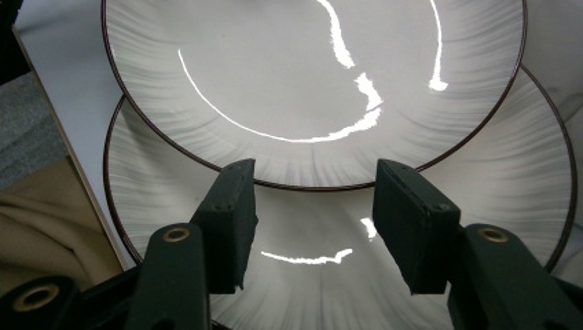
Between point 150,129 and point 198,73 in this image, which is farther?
point 198,73

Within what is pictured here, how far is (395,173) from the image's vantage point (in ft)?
0.273

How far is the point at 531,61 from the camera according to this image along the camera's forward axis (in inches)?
5.53

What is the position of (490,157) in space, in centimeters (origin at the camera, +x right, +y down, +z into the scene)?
(8.8, -0.3, 13.0)

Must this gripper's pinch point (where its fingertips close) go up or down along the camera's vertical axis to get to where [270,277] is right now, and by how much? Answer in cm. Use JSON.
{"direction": "down", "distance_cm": 3.6}

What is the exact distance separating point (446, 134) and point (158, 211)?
0.393 ft

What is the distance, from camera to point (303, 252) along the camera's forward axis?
121mm

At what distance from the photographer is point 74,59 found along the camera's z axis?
211 mm

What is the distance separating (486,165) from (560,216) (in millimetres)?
38

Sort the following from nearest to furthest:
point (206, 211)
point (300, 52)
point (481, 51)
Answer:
point (206, 211)
point (481, 51)
point (300, 52)

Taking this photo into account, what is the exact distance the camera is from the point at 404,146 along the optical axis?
12.7 centimetres

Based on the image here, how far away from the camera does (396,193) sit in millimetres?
79

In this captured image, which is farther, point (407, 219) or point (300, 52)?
point (300, 52)

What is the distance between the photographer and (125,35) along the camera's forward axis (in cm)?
13.3

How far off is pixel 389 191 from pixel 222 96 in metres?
0.103

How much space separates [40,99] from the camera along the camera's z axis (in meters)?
1.128

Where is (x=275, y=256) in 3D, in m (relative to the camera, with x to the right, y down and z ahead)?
(-0.006, 0.037, 0.119)

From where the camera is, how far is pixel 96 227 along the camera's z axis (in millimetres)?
156

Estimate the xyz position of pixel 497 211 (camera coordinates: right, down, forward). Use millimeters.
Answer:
(79, 18, 114)

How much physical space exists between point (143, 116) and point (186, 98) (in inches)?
1.26

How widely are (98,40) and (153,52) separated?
11.8 cm

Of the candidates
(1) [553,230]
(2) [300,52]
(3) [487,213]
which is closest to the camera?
(1) [553,230]

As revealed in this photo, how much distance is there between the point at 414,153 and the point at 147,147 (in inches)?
4.23

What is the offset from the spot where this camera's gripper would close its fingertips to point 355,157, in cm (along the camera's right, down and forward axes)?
(1.9, -1.0, 1.6)

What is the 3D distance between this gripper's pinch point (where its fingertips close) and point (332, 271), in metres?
0.036

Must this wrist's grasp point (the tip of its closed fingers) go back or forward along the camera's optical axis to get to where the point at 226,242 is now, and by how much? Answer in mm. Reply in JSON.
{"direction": "back", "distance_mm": 45}

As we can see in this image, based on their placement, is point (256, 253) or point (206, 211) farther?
point (256, 253)
